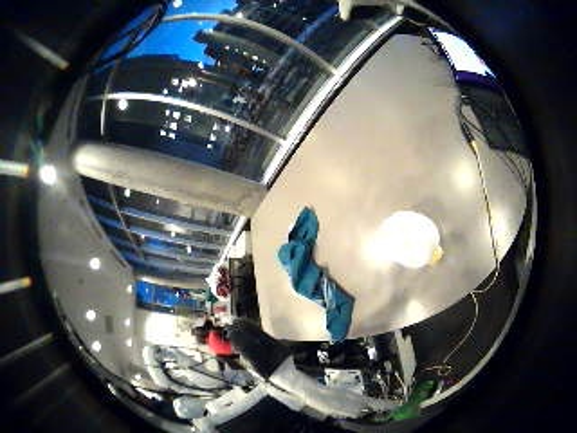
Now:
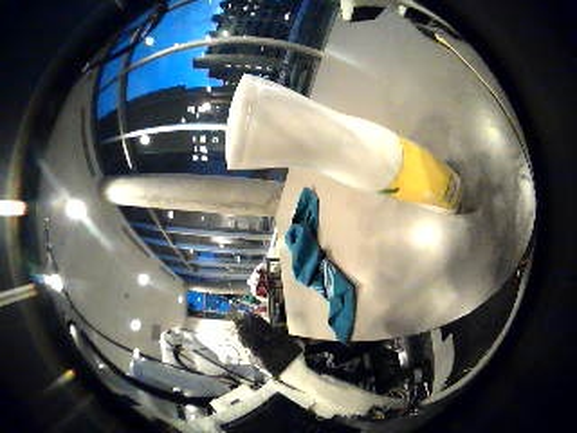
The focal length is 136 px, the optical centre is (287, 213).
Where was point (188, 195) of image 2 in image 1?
[156, 177]
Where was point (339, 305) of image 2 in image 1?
[336, 314]
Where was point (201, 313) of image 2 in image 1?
[149, 305]
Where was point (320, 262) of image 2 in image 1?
[319, 278]
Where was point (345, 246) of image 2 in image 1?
[344, 267]
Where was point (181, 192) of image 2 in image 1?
[150, 172]
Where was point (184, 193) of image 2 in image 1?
[153, 175]
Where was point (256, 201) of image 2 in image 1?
[227, 196]
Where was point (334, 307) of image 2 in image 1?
[331, 315]
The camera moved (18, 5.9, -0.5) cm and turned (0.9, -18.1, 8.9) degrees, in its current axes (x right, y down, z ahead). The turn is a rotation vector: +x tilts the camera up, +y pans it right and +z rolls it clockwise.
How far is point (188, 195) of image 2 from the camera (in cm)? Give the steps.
Same point in image 1: (156, 177)
Lens distortion: too large to triangulate
Depth ~ 166.7 cm
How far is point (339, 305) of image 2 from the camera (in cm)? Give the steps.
Same point in image 1: (336, 314)
Lens distortion: too large to triangulate
Depth ~ 29.6 cm
